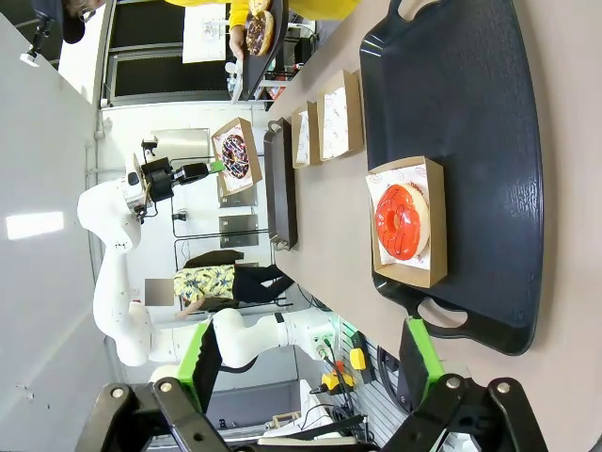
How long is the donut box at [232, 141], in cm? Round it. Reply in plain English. In real life, the donut box at [232, 141] is about 14 centimetres long.
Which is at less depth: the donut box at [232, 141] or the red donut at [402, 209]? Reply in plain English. Between the red donut at [402, 209] and the donut box at [232, 141], the nearer to the camera turns out to be the red donut.
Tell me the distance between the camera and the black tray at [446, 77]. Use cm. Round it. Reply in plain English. Relative to the camera, the black tray at [446, 77] sits at a depth of 33 centimetres.
